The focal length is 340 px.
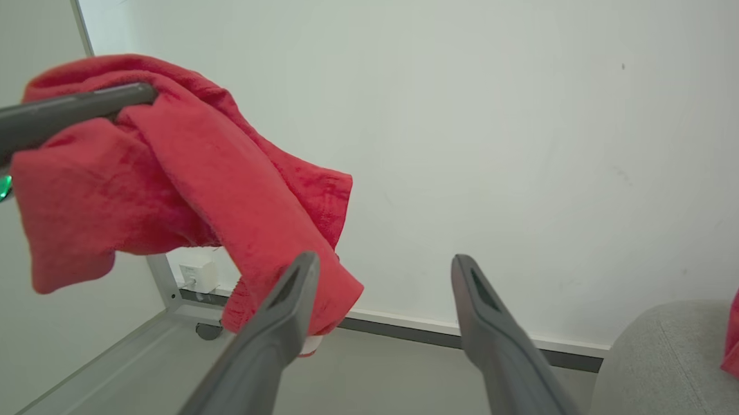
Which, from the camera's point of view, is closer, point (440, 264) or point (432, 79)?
point (432, 79)

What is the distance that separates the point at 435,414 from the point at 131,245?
648mm

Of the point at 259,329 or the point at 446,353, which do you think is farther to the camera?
the point at 446,353

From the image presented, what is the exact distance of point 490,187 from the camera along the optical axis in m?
0.63

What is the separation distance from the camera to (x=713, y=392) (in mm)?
248

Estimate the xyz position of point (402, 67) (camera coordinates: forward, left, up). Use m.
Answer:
(0.627, -0.058, 0.249)

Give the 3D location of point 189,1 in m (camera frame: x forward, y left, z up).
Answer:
(0.757, 0.376, 0.429)

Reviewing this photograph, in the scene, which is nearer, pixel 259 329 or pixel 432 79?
pixel 259 329

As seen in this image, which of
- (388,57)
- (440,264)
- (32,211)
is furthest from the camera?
(440,264)

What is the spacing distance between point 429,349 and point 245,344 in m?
0.80

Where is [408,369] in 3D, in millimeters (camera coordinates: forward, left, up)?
(739, -87, -368)

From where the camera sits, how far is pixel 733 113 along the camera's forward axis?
1.486 feet

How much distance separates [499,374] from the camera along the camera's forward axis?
2.66 inches

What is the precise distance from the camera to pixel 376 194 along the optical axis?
729 mm

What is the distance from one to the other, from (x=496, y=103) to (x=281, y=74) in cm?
43.0

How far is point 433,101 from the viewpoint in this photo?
0.62 metres

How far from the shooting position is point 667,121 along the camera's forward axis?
490 millimetres

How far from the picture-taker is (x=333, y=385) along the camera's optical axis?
719 mm

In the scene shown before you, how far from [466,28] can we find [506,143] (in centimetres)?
19.7

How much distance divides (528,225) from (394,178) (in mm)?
278

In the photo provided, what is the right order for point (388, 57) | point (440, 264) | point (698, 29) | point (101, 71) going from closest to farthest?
point (101, 71), point (698, 29), point (388, 57), point (440, 264)

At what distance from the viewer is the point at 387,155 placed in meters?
0.69

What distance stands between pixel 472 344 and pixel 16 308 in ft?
2.99
